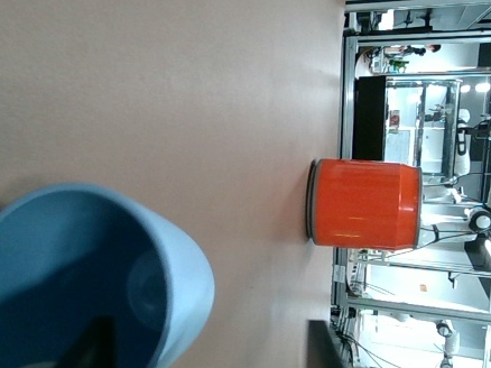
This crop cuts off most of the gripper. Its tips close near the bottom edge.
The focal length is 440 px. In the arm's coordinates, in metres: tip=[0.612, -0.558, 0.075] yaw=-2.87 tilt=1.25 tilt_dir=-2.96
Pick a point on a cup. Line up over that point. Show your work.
Cup: at (79, 291)
Where the gripper would land: (178, 346)
Error right in the image ≈ 0.012 m, ignoring height (the point only appears left of the landing spot because of the viewpoint)
Error up in the image ≈ 0.011 m
Image right, in the arm's axes = (cos(yaw), sin(yaw)) = (cos(-2.87), sin(-2.87)) = (-0.963, -0.268)
Image up, in the arm's axes = (-sin(yaw), cos(yaw)) = (0.268, -0.963)
Move = error right * image right + error up * image up = 0.012 * (-0.963, -0.268) + 0.011 * (0.268, -0.963) = (-0.009, -0.014) m
Target = tip + move = (0.612, -0.558) + (-0.009, -0.014) = (0.603, -0.572) m
Distance to move = sqrt((-0.009)^2 + (-0.014)^2) = 0.017 m
Already lined up (within 0.02 m)? 0.017 < 0.02, so yes
